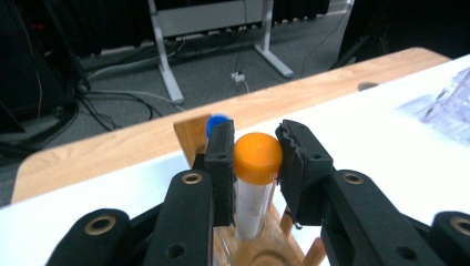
Calculate the distance from the orange-capped tube at pixel (254, 187) to the spot at (263, 203). Answer: about 14 millimeters
How far away does the spot at (206, 72) sit from the point where this was shot? Answer: about 1648 millimeters
Is the orange-capped tube at pixel (254, 187) in excess of 200 millimeters from the lens? Answer: no
The spot at (263, 203) — depth? Answer: about 99 millimeters
Depth-wise, which is further back, the spot at (243, 82) or the spot at (455, 49)? Answer: the spot at (243, 82)
